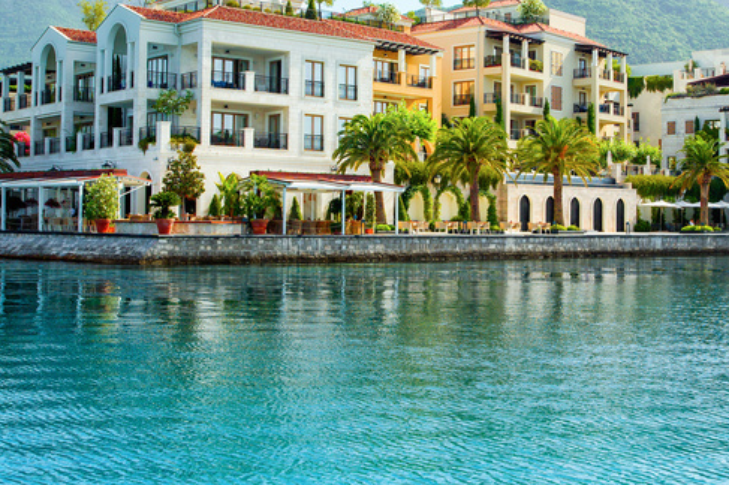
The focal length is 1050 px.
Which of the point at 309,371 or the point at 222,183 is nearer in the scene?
the point at 309,371

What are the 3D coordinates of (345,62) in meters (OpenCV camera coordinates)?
(-1.05, -9.86, 57.18)

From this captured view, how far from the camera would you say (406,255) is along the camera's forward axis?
4708 cm

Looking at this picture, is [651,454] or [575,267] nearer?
[651,454]

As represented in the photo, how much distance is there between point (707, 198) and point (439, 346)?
53895mm

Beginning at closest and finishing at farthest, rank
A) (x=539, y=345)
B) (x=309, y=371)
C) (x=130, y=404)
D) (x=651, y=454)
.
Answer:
(x=651, y=454)
(x=130, y=404)
(x=309, y=371)
(x=539, y=345)

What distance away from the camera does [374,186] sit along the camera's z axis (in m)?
49.7

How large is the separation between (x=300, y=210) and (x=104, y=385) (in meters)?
35.6

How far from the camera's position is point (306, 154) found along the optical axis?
182 feet

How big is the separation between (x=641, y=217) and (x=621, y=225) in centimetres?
247

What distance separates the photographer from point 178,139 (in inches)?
2024

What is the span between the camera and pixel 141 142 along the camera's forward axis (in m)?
52.2

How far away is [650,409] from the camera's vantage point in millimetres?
14769

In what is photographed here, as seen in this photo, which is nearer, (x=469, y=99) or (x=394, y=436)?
(x=394, y=436)

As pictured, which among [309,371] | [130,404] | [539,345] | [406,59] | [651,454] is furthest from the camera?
[406,59]

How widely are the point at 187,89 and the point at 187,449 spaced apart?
140 ft

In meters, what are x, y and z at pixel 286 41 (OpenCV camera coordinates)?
(-4.02, -10.50, 54.82)

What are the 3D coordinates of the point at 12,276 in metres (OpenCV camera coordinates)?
(-11.84, 1.08, 37.23)

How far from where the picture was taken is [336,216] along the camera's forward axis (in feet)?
175

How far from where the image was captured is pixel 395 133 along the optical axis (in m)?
53.0

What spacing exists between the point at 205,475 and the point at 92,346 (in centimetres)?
942

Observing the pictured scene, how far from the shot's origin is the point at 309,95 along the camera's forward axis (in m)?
55.8

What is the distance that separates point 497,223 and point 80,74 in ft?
84.0
